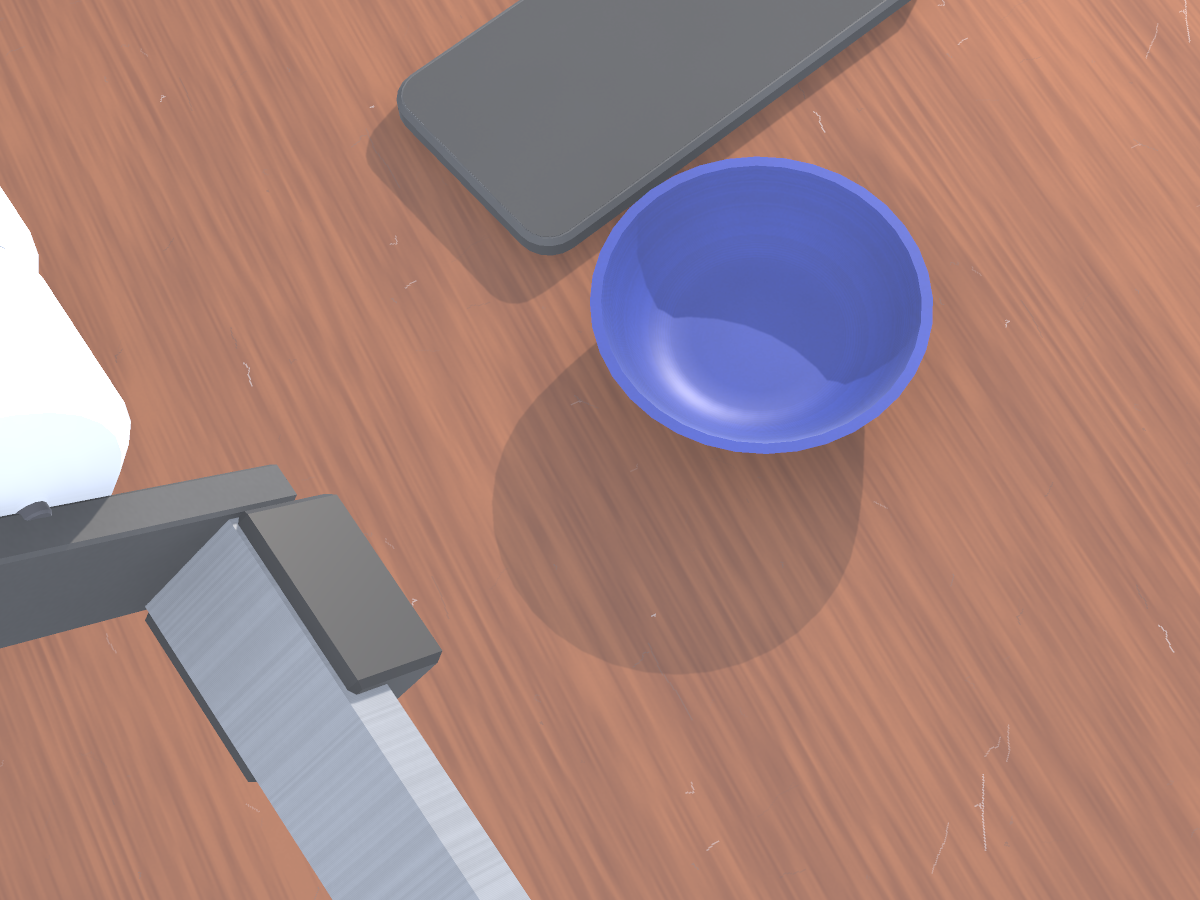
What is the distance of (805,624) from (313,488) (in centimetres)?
13.6

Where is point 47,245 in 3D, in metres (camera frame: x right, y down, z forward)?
(-0.158, -0.058, 0.585)

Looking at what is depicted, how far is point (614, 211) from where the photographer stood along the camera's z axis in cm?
57.9

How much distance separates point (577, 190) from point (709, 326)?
5.6cm

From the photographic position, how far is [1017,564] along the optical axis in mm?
534

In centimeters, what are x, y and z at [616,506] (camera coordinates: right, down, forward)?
(0.4, 1.5, 54.4)

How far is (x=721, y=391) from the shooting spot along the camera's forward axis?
1.817ft

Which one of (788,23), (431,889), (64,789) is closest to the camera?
(431,889)

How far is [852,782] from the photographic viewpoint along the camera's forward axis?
0.509 metres

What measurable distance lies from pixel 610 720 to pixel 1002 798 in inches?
3.91

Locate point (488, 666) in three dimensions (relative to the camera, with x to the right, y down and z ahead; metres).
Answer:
(-0.029, 0.056, 0.525)

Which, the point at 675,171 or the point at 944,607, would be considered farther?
the point at 675,171

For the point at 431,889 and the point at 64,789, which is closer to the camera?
the point at 431,889

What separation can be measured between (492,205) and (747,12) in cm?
9.8

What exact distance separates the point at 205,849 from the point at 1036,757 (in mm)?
208

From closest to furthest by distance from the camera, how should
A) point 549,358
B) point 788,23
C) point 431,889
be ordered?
1. point 431,889
2. point 549,358
3. point 788,23

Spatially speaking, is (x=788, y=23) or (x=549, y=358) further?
(x=788, y=23)

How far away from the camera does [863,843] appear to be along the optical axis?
503mm

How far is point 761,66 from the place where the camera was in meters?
0.595

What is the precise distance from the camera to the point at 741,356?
558 mm

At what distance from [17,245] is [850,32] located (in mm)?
403

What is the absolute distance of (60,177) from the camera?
595 mm

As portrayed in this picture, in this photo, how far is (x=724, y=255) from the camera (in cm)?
57.2
